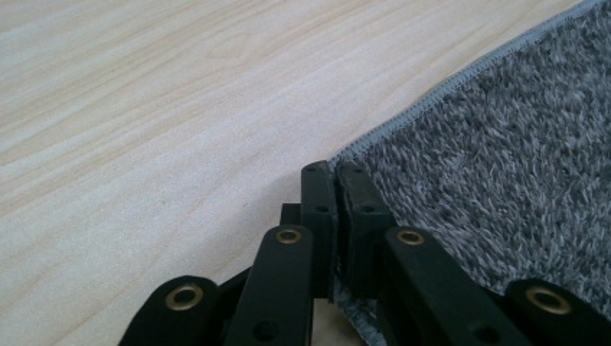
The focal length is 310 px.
(1) Given the spot at x=513, y=183 and the spot at x=322, y=75, return the one farther from the camera.
Solution: Between the spot at x=322, y=75 and the spot at x=513, y=183, the one that lies farther from the camera is the spot at x=322, y=75.
(2) Depth-wise, which is further back, the spot at x=460, y=140 or the spot at x=463, y=32?
Solution: Of the pair the spot at x=460, y=140 and the spot at x=463, y=32, the one farther out is the spot at x=463, y=32.
(3) As seen in the photo, which lies farther from the camera: the spot at x=590, y=289 or the spot at x=327, y=90?
Solution: Of the spot at x=590, y=289 and the spot at x=327, y=90, the camera is farther from the spot at x=327, y=90.
(4) How far does the spot at x=252, y=84 lie from the point of view of this shot (millimetres)? Roughly is fine.
Solution: The distance between the lens and the spot at x=252, y=84 is 131mm.
(5) dist the spot at x=460, y=140 to the spot at x=590, y=289 (millimetres)? Roughly is fine.
Solution: The real-world distance between the spot at x=460, y=140 and the spot at x=590, y=289 is approximately 55mm.
(6) Any idea how far the spot at x=252, y=84 is from the spot at x=513, y=183 (millimetres)? Roughly is fine.
Solution: In the real scene, the spot at x=252, y=84 and the spot at x=513, y=183 are separated by 102mm, point to point.
